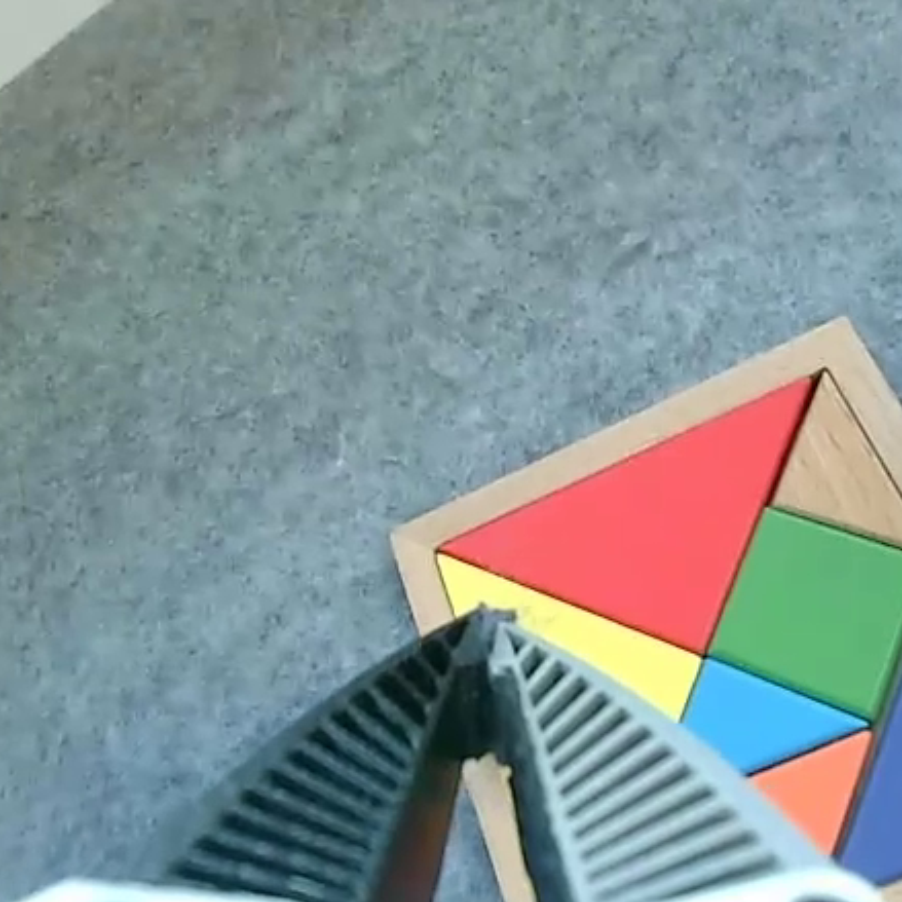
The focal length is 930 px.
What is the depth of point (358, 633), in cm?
23.5
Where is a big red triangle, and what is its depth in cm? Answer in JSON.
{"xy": [654, 524], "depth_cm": 21.3}
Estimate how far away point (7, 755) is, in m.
0.252
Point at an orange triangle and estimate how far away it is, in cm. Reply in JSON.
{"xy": [829, 783], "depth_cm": 18.6}
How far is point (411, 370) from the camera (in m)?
0.257
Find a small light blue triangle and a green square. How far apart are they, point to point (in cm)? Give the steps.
Small light blue triangle: pixel (755, 718), depth ≈ 19.3 cm
Green square: pixel (816, 609), depth ≈ 19.7 cm
Offset in the image plane ≈ 2.6 cm
Depth offset = 19.7 - 19.3 = 0.4 cm
Straight-line distance = √(offset in the image plane² + depth offset²) = √(2.6² + 0.4²) = 2.6 cm
